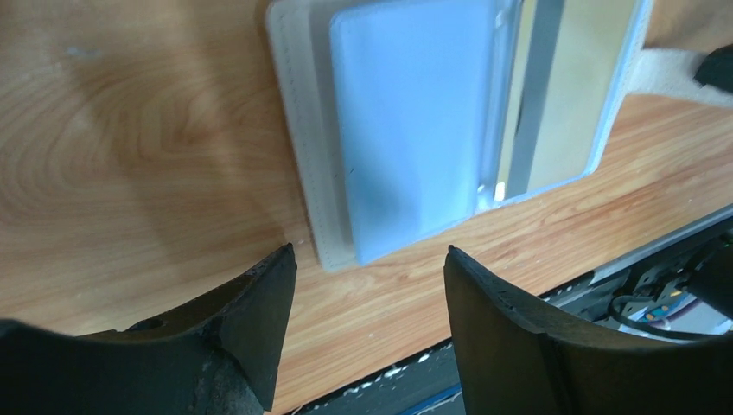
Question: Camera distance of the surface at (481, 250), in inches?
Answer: 8.2 in

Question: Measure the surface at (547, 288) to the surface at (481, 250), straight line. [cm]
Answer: 9.5 cm

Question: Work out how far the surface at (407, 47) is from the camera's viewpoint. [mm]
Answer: 118 mm

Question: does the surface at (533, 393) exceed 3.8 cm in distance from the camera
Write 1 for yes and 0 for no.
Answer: 1

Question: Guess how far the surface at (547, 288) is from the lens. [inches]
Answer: 10.5 in

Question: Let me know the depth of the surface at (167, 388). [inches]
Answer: 2.2 in

